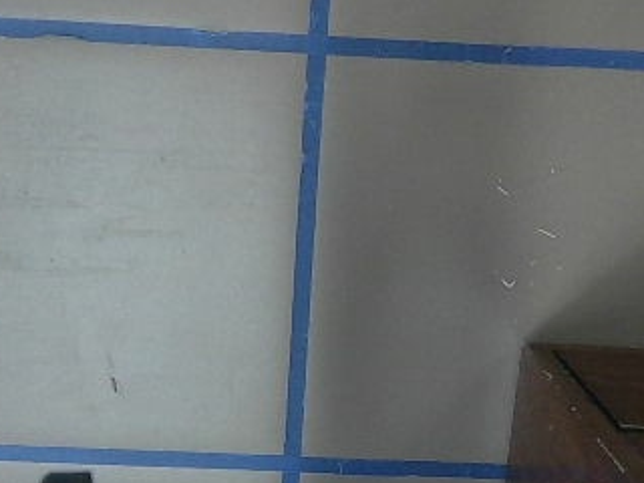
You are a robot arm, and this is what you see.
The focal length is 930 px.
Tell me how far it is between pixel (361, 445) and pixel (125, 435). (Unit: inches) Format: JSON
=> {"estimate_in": 5.2}
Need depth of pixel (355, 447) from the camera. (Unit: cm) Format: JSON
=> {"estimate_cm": 53.0}
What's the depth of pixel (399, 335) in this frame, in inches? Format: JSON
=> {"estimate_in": 20.4}
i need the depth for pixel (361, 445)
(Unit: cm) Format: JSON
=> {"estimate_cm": 53.0}
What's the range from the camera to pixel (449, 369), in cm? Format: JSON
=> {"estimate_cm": 52.3}
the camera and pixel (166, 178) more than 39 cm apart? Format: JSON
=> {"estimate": true}
